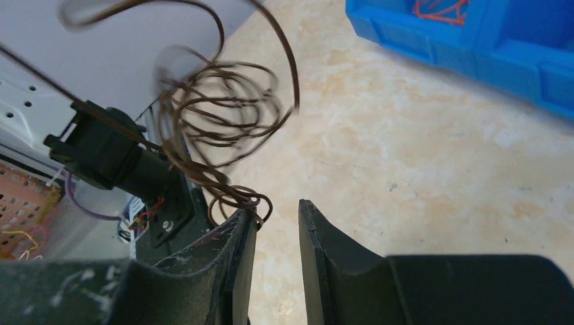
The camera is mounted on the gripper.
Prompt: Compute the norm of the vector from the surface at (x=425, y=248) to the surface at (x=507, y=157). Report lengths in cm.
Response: 8.5 cm

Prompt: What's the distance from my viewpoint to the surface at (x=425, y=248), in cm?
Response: 20.1 cm

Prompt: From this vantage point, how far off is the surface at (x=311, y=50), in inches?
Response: 16.1 in

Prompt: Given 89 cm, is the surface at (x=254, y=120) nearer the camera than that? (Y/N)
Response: Y

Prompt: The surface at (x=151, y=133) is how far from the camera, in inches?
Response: 22.8 in

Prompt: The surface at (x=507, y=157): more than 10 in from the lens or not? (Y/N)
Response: N

